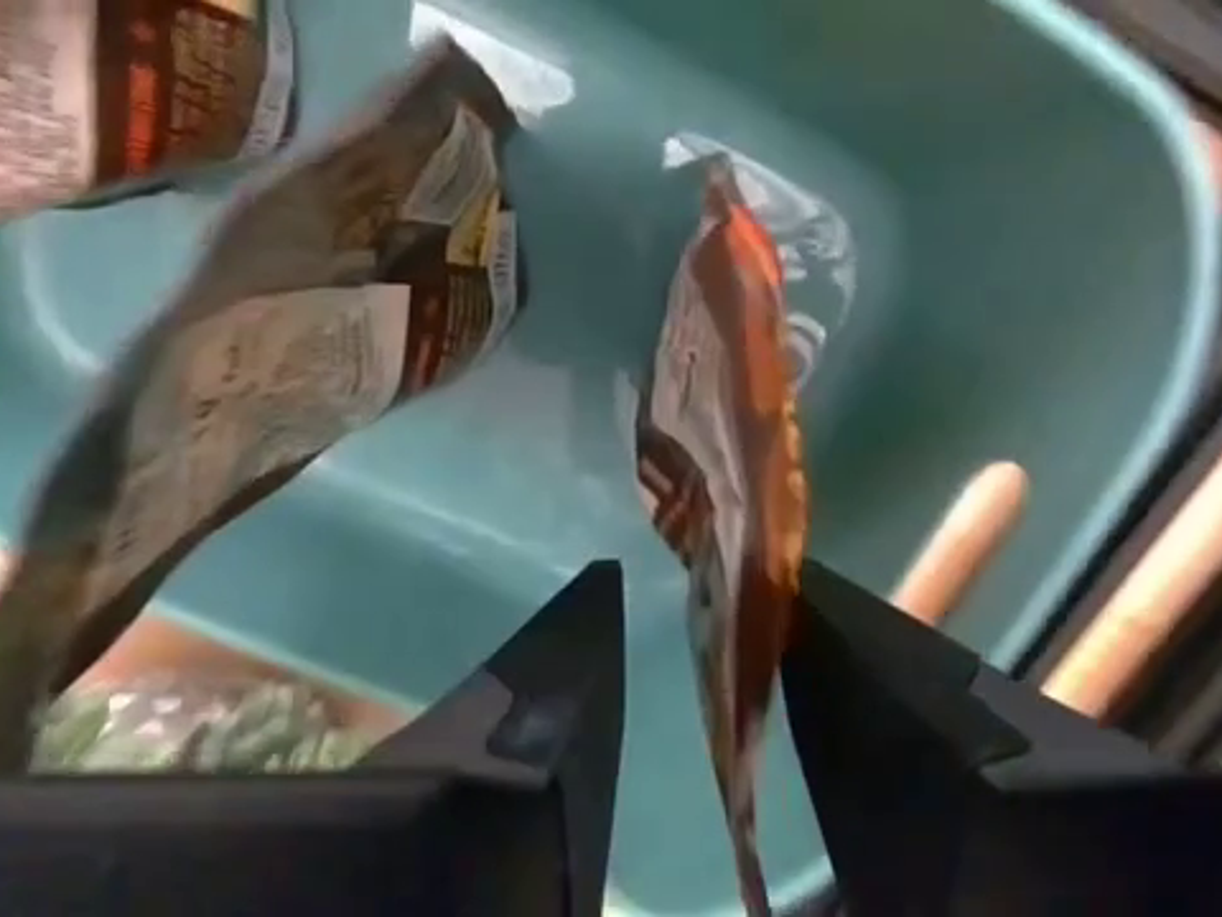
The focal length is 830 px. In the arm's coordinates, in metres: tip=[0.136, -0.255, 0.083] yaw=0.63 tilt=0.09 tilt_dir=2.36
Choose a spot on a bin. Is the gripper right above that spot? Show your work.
Bin: at (1001, 281)
Spot straight below the gripper: (666, 439)
Offset right in the picture: about 0.057 m
Offset up in the picture: about 0.038 m
Picture right, in the arm's axes = (cos(yaw), sin(yaw)) = (cos(0.63), sin(0.63)) = (0.808, 0.589)
Picture up, in the arm's axes = (-sin(yaw), cos(yaw)) = (-0.589, 0.808)
Move = offset right * picture right + offset up * picture up = 0.057 * (0.808, 0.589) + 0.038 * (-0.589, 0.808) = (0.024, 0.064) m
New position = tip + move = (0.136, -0.255) + (0.024, 0.064) = (0.160, -0.191) m
Length of the move = sqrt(0.024^2 + 0.064^2) = 0.068 m
Lined up (within 0.02 m)? 0.068 >= 0.02, so no
